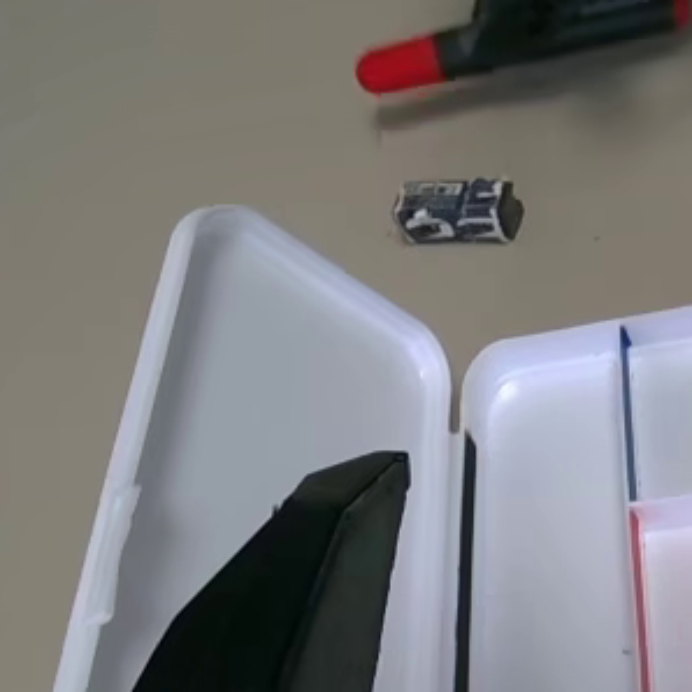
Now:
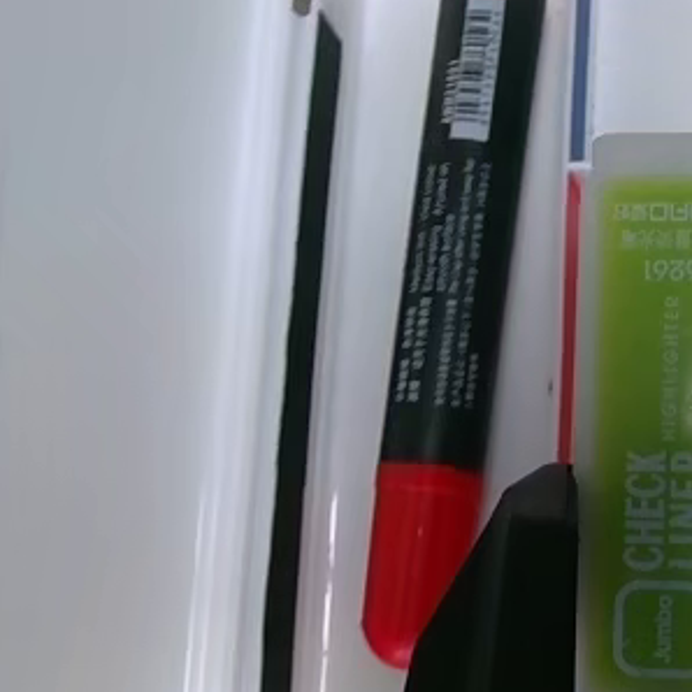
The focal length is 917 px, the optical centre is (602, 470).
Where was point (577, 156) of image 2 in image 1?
[633, 498]
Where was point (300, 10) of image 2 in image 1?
[453, 430]
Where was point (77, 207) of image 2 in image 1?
hidden
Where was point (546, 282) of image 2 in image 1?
[619, 580]
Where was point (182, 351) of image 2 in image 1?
[387, 644]
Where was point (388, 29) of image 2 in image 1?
[503, 436]
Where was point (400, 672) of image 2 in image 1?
out of view
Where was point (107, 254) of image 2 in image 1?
hidden
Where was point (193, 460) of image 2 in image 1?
out of view
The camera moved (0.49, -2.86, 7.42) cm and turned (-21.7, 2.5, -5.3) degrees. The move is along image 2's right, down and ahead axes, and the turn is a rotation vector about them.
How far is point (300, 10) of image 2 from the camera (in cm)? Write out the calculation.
Same point in image 1: (453, 430)
Lens distortion: small
Without the rotation = (453, 430) rotated by (21.7, -2.5, 5.3) degrees = (416, 38)
Shift in x = 416 - 300 = 116 px
Pixels from centre = 416 - 602 = -186 px
Depth = (focal length * move right - pixels from centre * move ahead) / shift = (917 * 0.49 - (-186) * 7.42) / 116 = (449.33 - (-1380.12)) / 116 = 1829.45 / 116 = 15.8 cm
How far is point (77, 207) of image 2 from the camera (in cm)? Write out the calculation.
Same point in image 1: hidden, so can't triangulate
Depth by eye ~ 13.2 cm
